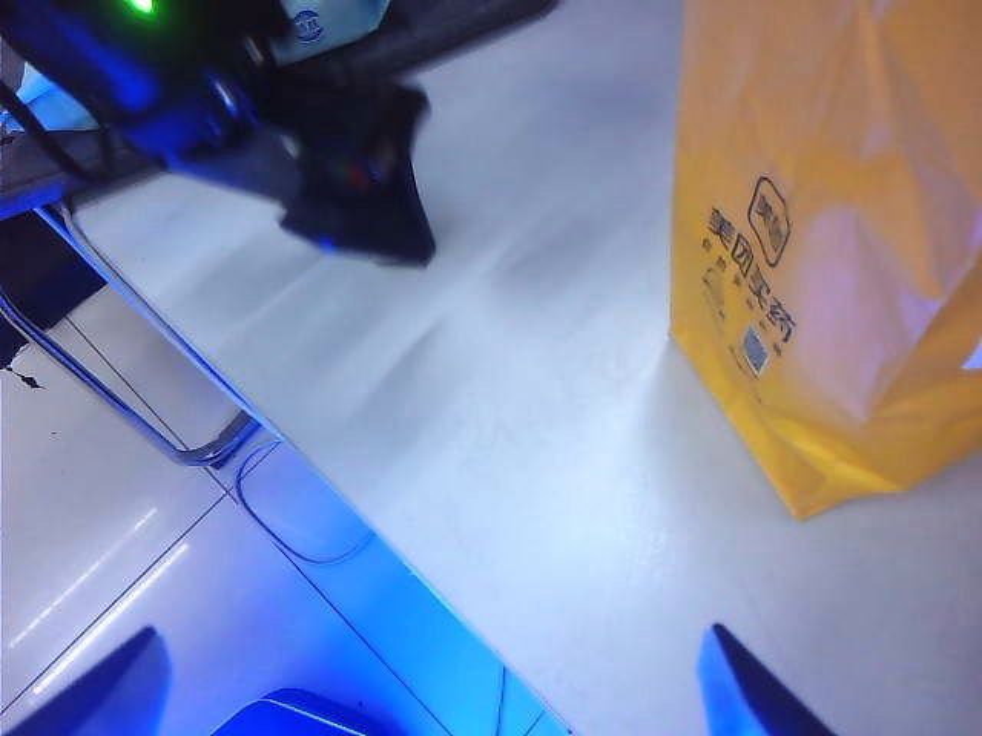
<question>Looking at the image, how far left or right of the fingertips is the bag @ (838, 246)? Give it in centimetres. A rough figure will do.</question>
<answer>About 8 centimetres to the right, I think.</answer>
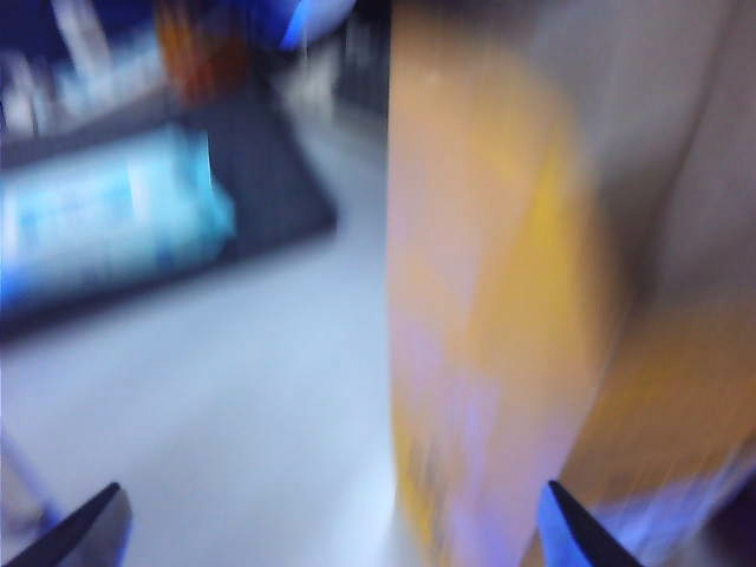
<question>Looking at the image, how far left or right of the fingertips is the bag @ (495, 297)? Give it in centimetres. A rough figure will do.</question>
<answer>About 3 centimetres to the right, I think.</answer>
